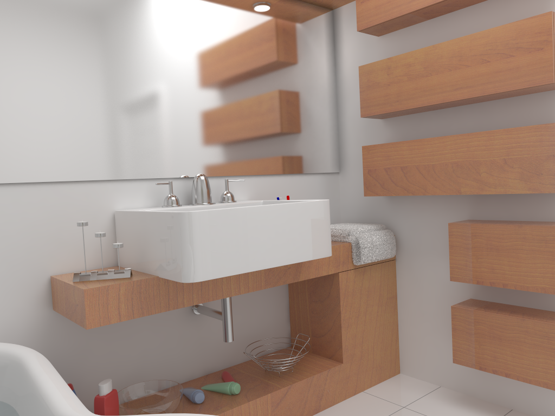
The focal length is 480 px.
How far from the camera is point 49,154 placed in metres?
1.70

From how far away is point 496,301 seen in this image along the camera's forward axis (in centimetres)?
204

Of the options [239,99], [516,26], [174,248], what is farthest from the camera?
[239,99]

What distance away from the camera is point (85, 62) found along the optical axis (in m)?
1.78

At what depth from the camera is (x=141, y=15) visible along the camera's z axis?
192 cm

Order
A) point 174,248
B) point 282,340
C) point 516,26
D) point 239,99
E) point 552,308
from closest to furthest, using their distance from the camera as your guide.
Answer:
point 174,248 → point 516,26 → point 552,308 → point 239,99 → point 282,340

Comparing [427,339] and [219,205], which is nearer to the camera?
[219,205]

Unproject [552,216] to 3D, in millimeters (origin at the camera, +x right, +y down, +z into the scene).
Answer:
(1055, 32, 1844)

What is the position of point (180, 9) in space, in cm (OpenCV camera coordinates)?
(-41, -84, 203)

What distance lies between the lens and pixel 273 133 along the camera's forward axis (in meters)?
2.36

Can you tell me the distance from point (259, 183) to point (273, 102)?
1.35 feet

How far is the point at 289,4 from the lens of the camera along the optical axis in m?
2.42

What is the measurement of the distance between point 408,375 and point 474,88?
1.42m

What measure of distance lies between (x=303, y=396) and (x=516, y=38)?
162cm

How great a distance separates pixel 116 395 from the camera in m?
1.62

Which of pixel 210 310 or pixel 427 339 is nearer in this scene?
pixel 210 310

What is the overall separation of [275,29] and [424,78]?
78 cm

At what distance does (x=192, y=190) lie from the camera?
6.56ft

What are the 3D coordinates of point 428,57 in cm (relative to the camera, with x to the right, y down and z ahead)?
(63, -63, 202)

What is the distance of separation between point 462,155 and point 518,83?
13.1 inches

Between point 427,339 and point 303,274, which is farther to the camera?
point 427,339

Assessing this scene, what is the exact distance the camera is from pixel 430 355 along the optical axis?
230 cm

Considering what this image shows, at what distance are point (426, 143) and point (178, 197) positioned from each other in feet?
3.55
